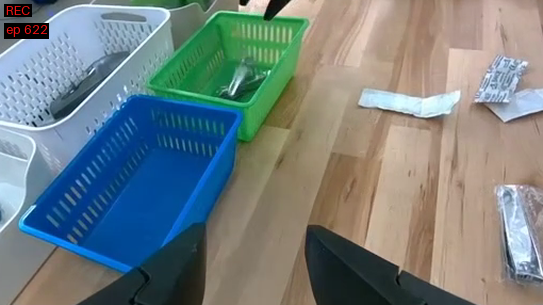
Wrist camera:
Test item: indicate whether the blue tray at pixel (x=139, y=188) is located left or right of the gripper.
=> left
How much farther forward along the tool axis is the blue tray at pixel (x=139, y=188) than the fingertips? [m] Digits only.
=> 0.197
